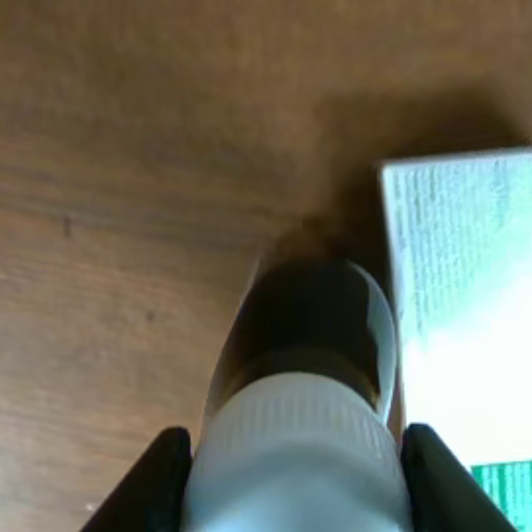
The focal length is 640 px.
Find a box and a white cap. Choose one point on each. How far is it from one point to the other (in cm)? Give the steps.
Box: at (479, 207), depth ≈ 17.1 cm
White cap: at (295, 491), depth ≈ 7.7 cm
Difference in the image plane ≈ 6.2 cm
Depth difference = 17.1 - 7.7 = 9.4 cm
Total distance = √(difference in the image plane² + depth difference²) = √(6.2² + 9.4²) = 11.3 cm
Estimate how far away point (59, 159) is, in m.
0.203
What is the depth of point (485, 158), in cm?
17.0
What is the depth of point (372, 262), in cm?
20.1
